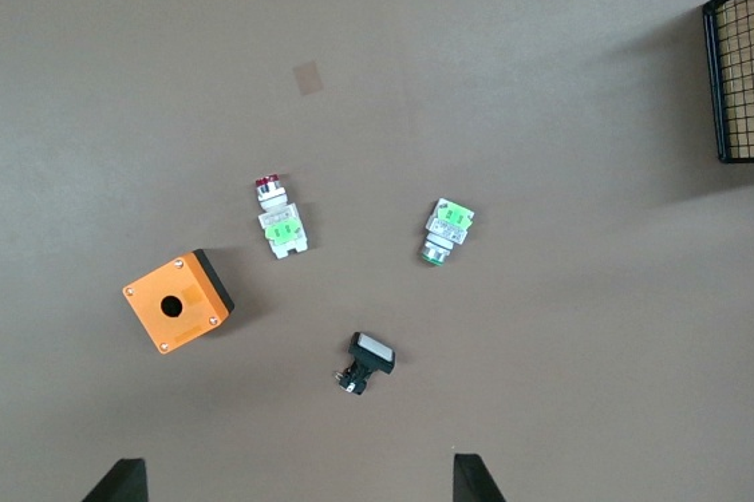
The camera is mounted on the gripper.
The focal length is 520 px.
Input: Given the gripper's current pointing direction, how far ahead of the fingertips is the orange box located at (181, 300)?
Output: approximately 339 mm
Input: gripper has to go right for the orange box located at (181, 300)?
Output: no
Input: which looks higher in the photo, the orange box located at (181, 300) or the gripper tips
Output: the orange box located at (181, 300)
